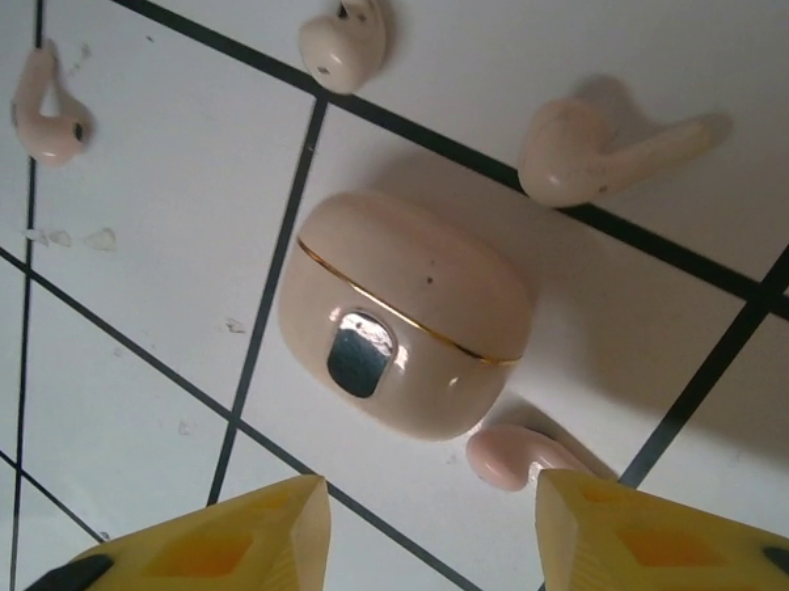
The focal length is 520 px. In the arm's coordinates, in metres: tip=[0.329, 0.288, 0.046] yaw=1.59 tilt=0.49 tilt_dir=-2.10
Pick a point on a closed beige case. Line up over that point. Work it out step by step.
Closed beige case: at (408, 317)
Spot straight below the gripper: (486, 426)
Offset right in the image ≈ -0.007 m
Offset up in the image ≈ 0.031 m
Image right, in the arm's axes = (cos(yaw), sin(yaw)) = (cos(1.59), sin(1.59)) = (-0.019, 1.000)
Image up, in the arm's axes = (-sin(yaw), cos(yaw)) = (-1.000, -0.019)
Move = offset right × image right + offset up × image up = -0.007 × (-0.019, 1.000) + 0.031 × (-1.000, -0.019) = (-0.031, -0.008) m
Target = tip + move = (0.329, 0.288) + (-0.031, -0.008) = (0.298, 0.280) m
Distance to move = √((-0.031)² + (-0.008)²) = 0.032 m
Lined up before the move (within 0.02 m)? 0.032 ≥ 0.02, so no
